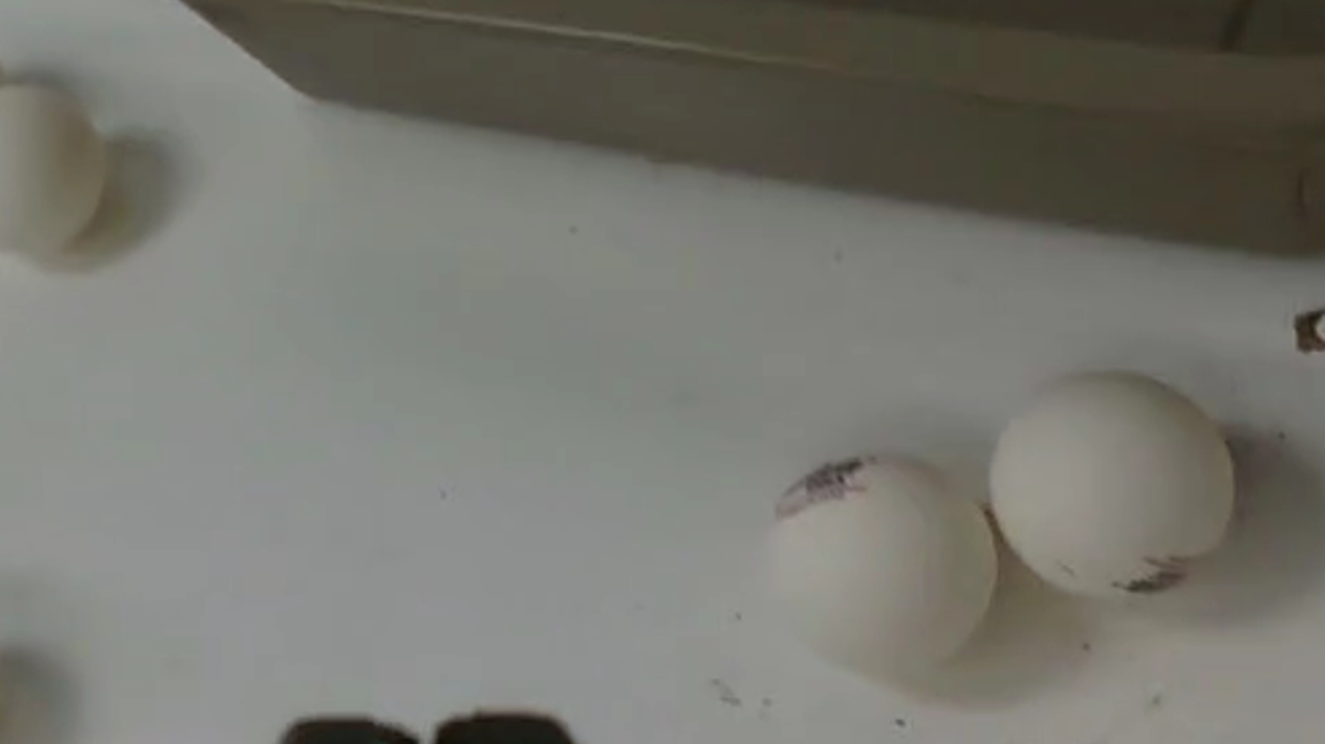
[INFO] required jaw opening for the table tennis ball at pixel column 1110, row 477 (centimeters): 4
